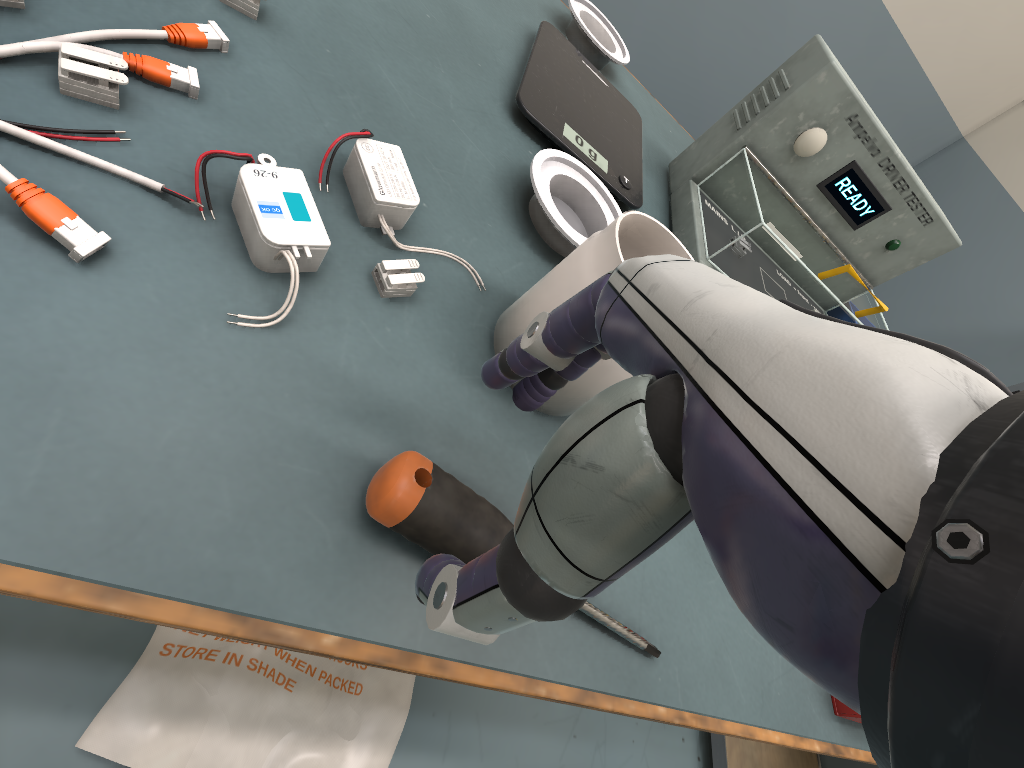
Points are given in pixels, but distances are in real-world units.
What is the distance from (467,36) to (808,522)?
1.768 ft

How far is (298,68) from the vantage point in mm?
301

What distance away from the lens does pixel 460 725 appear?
92.0cm

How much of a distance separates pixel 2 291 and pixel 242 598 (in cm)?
14.0

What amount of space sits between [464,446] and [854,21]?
2285 mm

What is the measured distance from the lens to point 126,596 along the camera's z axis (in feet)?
0.516

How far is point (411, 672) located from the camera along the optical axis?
204mm

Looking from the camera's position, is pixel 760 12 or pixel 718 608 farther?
pixel 760 12

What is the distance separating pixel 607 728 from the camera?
3.647 ft

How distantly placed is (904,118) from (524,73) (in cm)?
223.6

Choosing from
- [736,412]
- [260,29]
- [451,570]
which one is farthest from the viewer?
[260,29]

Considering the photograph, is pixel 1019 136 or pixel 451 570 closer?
pixel 451 570

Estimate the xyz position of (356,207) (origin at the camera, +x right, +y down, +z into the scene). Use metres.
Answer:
(-0.093, -0.106, 0.280)

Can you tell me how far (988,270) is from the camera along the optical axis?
1.602 meters

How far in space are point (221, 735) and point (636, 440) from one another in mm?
943

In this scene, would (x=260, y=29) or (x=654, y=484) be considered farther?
(x=260, y=29)

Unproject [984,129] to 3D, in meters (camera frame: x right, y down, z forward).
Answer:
(1.849, -0.996, 1.836)

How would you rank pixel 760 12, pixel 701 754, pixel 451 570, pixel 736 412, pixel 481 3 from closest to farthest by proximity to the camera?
pixel 736 412, pixel 451 570, pixel 481 3, pixel 701 754, pixel 760 12

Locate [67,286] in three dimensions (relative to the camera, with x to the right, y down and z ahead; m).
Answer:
(-0.171, -0.038, 0.181)

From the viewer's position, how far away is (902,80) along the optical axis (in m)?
1.775

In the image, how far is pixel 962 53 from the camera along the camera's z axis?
168.4 centimetres

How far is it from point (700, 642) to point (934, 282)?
2084 millimetres

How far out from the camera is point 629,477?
81 mm
